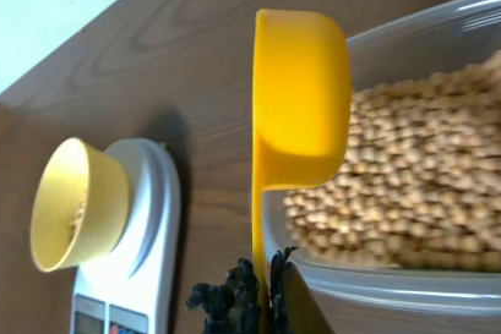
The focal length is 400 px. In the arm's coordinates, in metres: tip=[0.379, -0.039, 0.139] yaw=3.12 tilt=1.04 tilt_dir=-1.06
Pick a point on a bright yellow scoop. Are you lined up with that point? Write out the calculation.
Bright yellow scoop: at (300, 54)
Going straight down, the gripper lands at: (391, 313)
Gap right in the picture: about 0.016 m, after correcting for the viewing angle (in raw pixels, the point is left of the landing spot)
Gap up in the picture: about 0.066 m
Picture right, in the arm's axes = (cos(yaw), sin(yaw)) = (cos(3.12), sin(3.12)) = (-1.000, 0.022)
Picture up, in the arm's axes = (-sin(yaw), cos(yaw)) = (-0.022, -1.000)
Move = gap right * picture right + gap up * picture up = 0.016 * (-1.000, 0.022) + 0.066 * (-0.022, -1.000) = (-0.017, -0.066) m
New position = tip + move = (0.379, -0.039) + (-0.017, -0.066) = (0.362, -0.105) m
Distance to move = sqrt((-0.017)^2 + (-0.066)^2) = 0.068 m
Lined up (within 0.02 m)? 0.068 >= 0.02, so no
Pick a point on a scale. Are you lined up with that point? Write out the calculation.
Scale: at (121, 299)
Going straight down, the gripper lands at: (391, 313)
Gap right in the picture: about -0.271 m
Gap up in the picture: about 0.017 m
Picture right, in the arm's axes = (cos(yaw), sin(yaw)) = (cos(3.12), sin(3.12)) = (-1.000, 0.022)
Picture up, in the arm's axes = (-sin(yaw), cos(yaw)) = (-0.022, -1.000)
Move = gap right * picture right + gap up * picture up = -0.271 * (-1.000, 0.022) + 0.017 * (-0.022, -1.000) = (0.271, -0.023) m
New position = tip + move = (0.379, -0.039) + (0.271, -0.023) = (0.650, -0.062) m
Distance to move = sqrt(0.271^2 + (-0.023)^2) = 0.272 m
Lined up (within 0.02 m)? 0.272 >= 0.02, so no
